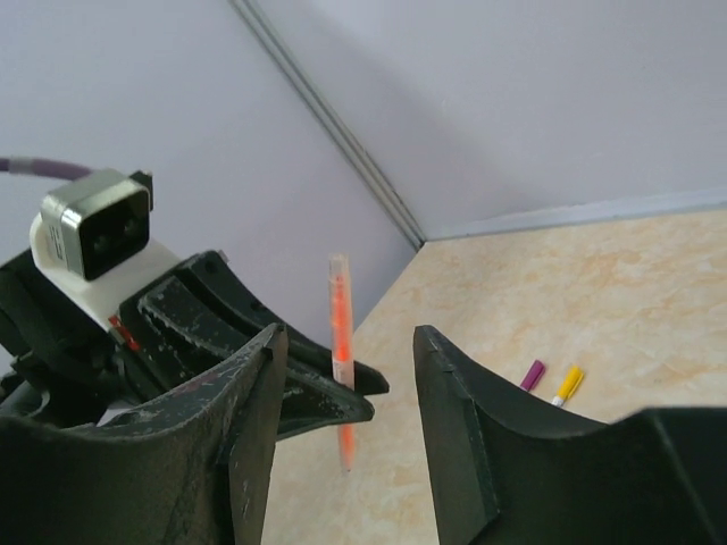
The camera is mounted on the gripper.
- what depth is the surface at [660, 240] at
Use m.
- Roughly 0.562 metres from the viewpoint.
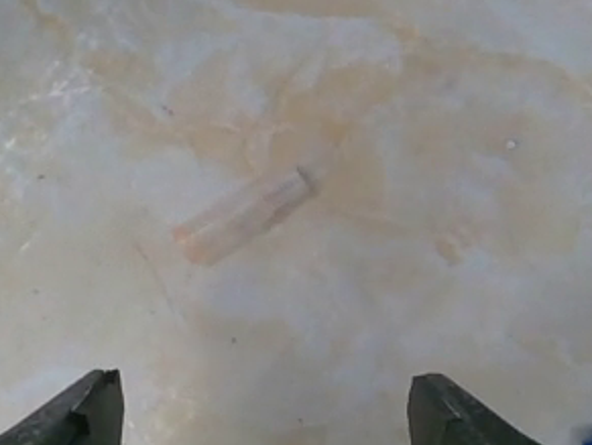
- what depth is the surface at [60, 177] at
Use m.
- Roughly 0.199 metres from the viewpoint.
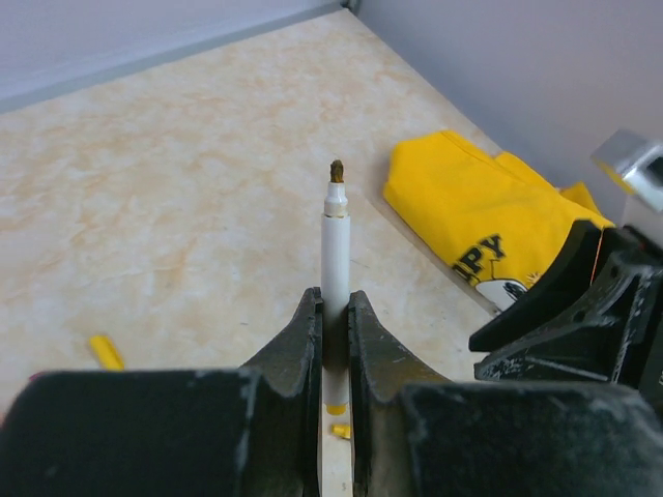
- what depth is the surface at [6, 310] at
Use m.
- Roughly 0.342 metres from the viewpoint.
